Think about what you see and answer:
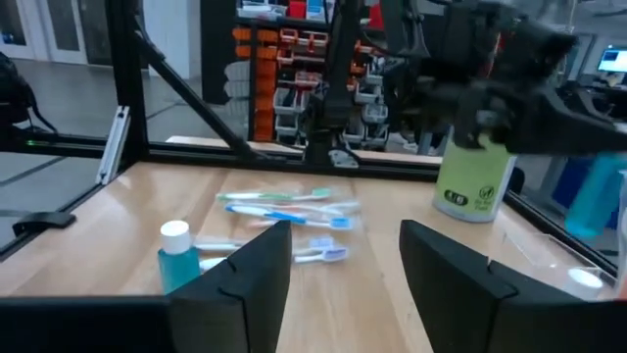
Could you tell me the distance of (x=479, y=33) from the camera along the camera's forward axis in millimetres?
337

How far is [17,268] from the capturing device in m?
0.330

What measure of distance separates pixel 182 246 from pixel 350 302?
177 mm

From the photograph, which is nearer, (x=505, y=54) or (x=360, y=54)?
(x=505, y=54)

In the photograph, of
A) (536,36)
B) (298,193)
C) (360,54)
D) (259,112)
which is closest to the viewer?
(536,36)

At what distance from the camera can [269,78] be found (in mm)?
2624

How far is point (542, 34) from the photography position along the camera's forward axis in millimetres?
277

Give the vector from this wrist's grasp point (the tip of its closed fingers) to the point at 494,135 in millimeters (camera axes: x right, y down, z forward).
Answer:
(152, -55, 177)

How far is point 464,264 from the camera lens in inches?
2.85

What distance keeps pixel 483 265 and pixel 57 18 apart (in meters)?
6.082

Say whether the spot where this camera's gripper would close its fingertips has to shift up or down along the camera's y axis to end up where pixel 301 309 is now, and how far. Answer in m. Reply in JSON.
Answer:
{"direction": "down", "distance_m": 0.114}

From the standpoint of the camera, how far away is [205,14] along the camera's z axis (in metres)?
3.466

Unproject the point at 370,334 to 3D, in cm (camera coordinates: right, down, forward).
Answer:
(5.3, 14.8, 29.6)

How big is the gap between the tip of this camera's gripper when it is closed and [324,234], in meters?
0.328

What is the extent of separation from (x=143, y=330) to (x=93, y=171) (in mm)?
737

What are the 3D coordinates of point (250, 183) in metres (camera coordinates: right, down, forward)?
(-0.116, 0.013, 0.576)

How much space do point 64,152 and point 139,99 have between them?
19.1 centimetres

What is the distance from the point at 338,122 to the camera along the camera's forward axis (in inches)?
24.15

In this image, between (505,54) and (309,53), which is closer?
(505,54)

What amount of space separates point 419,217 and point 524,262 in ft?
0.507

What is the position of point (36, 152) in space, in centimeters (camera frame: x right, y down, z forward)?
(-53.8, -4.7, 61.0)

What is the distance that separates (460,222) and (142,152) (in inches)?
23.49

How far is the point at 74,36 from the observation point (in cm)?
452.3

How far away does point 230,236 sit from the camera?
1.371ft

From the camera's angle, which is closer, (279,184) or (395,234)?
(395,234)

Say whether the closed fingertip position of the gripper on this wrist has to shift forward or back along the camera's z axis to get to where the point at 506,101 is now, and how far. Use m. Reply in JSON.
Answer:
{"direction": "forward", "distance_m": 0.164}

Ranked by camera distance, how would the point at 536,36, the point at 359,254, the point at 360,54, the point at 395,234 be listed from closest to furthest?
the point at 536,36 < the point at 359,254 < the point at 395,234 < the point at 360,54
